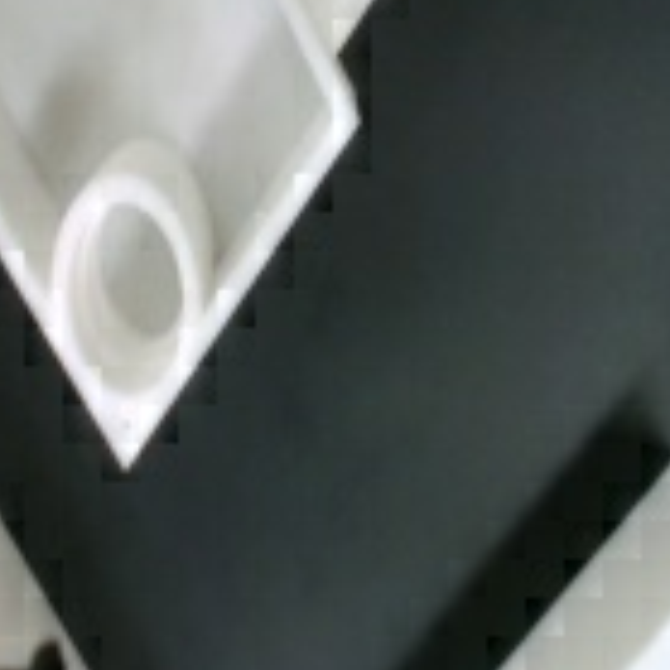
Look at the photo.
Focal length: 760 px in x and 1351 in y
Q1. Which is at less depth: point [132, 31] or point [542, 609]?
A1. point [132, 31]

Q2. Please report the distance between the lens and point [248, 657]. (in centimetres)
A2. 21.8 centimeters

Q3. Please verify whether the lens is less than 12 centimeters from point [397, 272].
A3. no

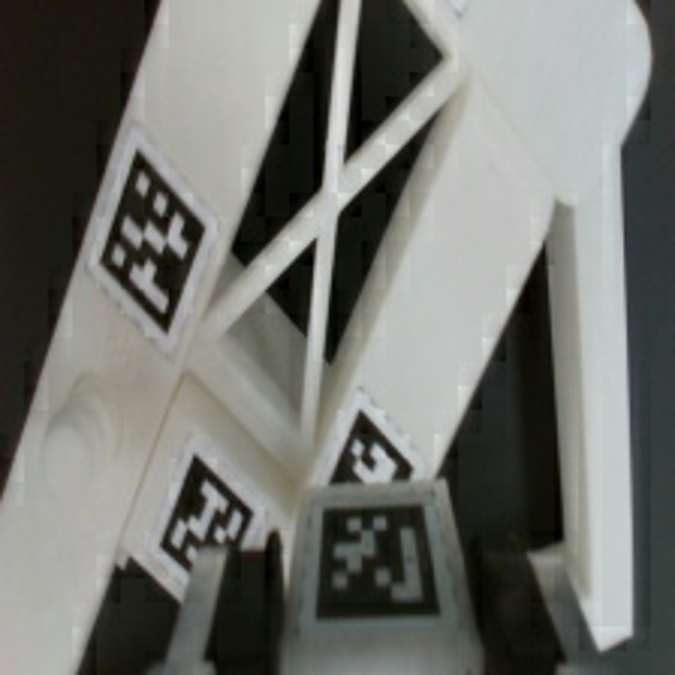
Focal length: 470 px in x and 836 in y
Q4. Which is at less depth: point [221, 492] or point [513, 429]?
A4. point [221, 492]

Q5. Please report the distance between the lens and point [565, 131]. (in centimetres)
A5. 13.7 centimeters

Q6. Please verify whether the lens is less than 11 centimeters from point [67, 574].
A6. no

